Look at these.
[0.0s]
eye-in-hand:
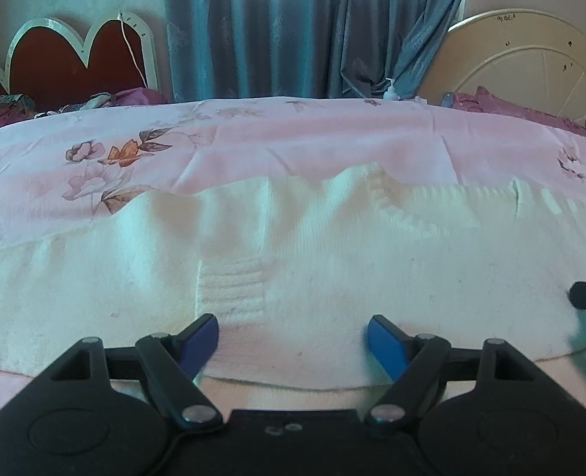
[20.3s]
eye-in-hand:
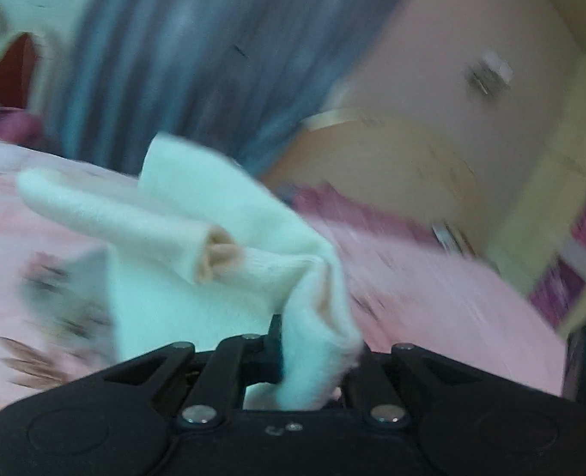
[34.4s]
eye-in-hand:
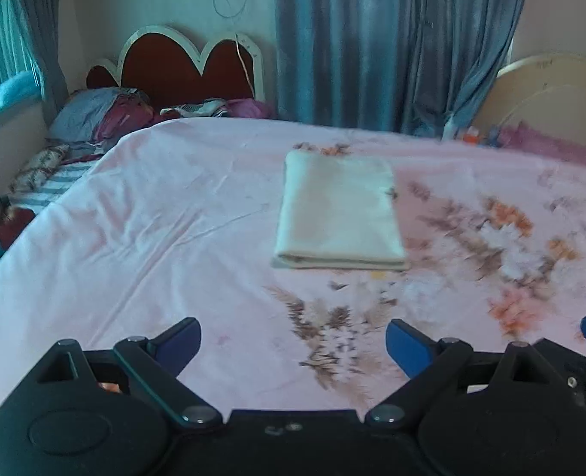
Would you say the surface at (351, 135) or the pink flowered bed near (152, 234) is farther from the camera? surface at (351, 135)
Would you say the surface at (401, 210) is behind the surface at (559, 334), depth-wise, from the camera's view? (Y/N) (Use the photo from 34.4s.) Y
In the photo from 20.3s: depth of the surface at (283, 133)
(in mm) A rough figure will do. 1493
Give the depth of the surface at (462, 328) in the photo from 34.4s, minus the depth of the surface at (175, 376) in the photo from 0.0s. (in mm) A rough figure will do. 267
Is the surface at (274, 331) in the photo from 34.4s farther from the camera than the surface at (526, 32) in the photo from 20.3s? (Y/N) N
